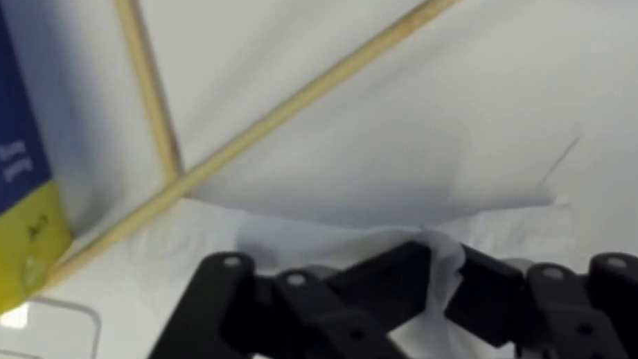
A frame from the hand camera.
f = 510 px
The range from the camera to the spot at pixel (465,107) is 16.9 cm.
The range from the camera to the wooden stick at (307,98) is 16.4 cm.
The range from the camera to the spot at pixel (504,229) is 18.1 cm.
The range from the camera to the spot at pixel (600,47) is 16.7 cm.
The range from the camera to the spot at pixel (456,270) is 12.8 cm.
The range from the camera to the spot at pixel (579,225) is 18.5 cm.
